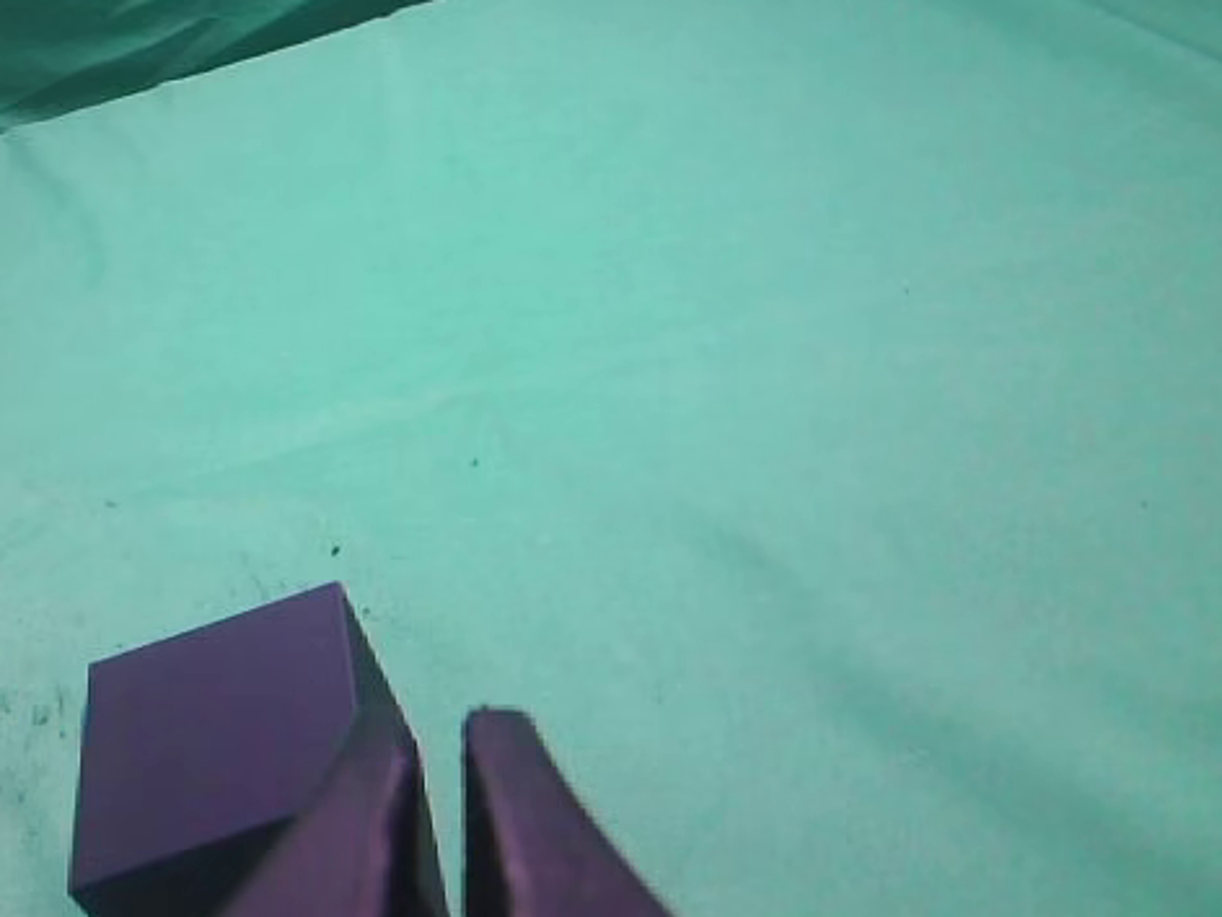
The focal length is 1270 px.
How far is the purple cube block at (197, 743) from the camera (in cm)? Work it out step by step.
True size ≈ 6.8 cm
Edge pixels: (71, 875), (342, 593)
Size in pixels = √((342 − 71)² + (875 − 593)²) = 391 px
Depth = focal length × true size / size in pixels = 1270 × 6.8 / 391 = 22.1 cm
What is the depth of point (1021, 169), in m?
0.384
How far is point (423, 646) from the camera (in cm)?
30.2
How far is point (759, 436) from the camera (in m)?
0.325
